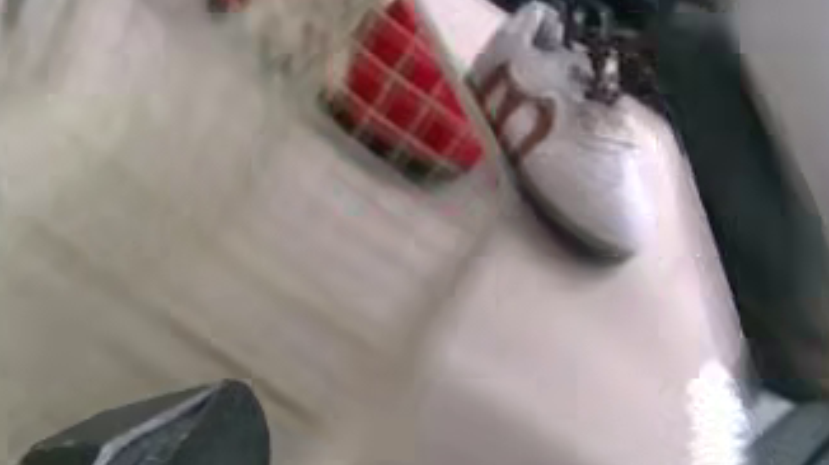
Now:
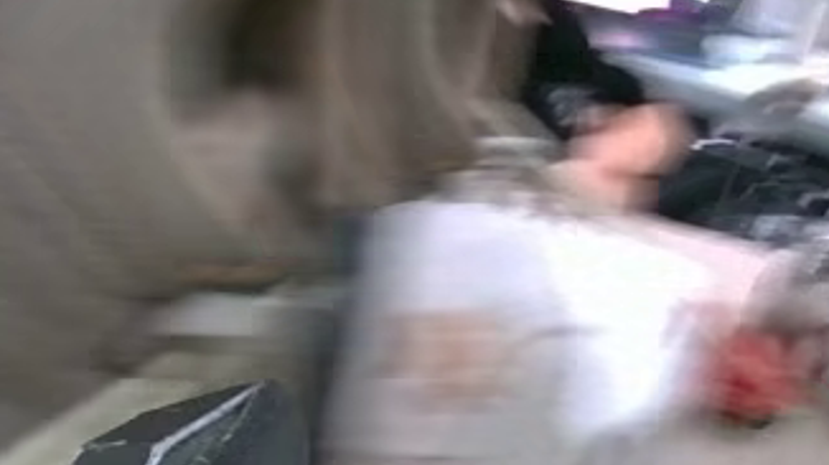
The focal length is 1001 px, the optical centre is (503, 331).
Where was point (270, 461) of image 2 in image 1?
on the gripper
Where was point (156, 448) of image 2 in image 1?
on the gripper
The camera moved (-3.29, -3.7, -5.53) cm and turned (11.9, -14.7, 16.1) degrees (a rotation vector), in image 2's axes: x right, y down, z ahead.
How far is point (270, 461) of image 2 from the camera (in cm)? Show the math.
In image 1: it moves with the camera, so can't triangulate
Estimated depth ≈ 8.6 cm
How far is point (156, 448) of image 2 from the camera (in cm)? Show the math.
In image 1: it moves with the camera, so can't triangulate
Estimated depth ≈ 7.3 cm
